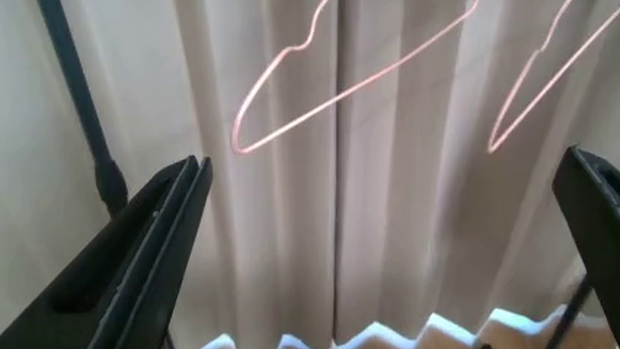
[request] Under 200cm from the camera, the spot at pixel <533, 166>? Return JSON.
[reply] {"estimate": true}
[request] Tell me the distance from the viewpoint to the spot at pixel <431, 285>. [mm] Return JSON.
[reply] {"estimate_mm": 1200}
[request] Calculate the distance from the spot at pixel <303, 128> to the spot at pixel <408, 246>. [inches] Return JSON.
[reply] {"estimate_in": 16.4}
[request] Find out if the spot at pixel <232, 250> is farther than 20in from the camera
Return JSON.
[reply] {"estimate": true}
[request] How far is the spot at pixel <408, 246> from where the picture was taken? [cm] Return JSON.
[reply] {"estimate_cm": 110.0}
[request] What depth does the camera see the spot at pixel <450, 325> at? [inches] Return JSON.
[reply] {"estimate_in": 53.6}
